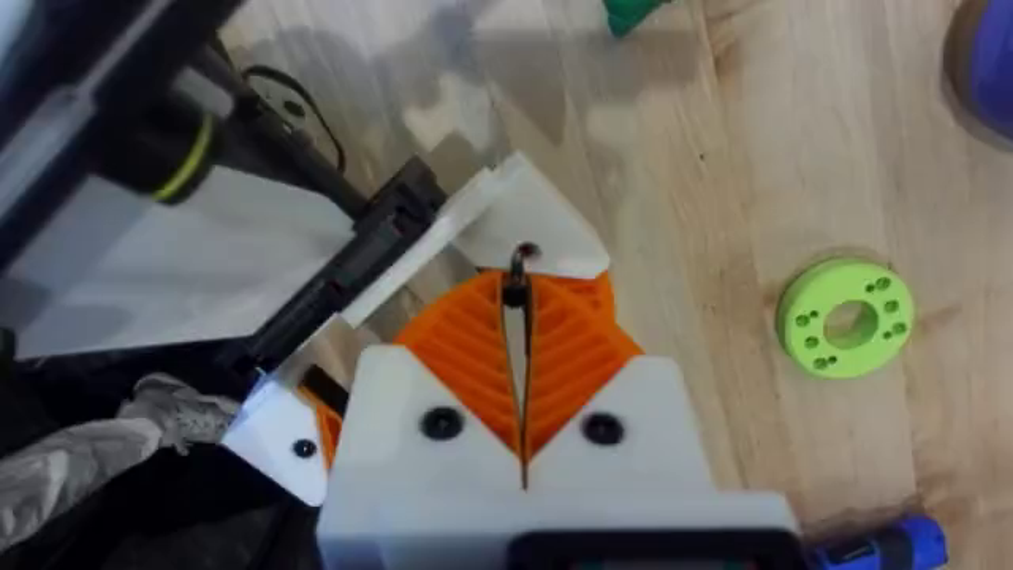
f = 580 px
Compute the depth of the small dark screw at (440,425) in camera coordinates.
approximately 14.0 cm
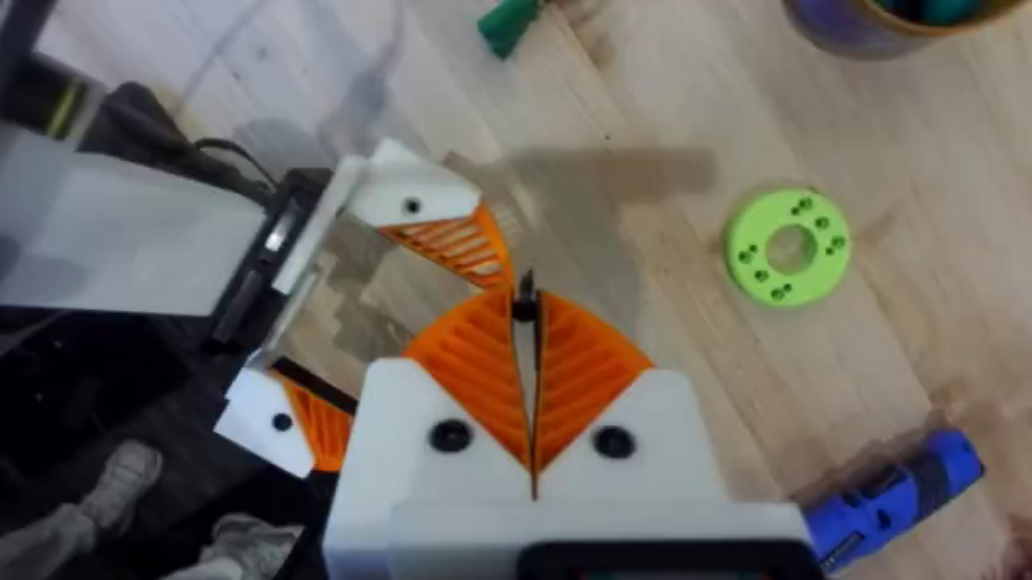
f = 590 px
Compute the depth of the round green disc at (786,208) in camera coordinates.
approximately 43.0 cm
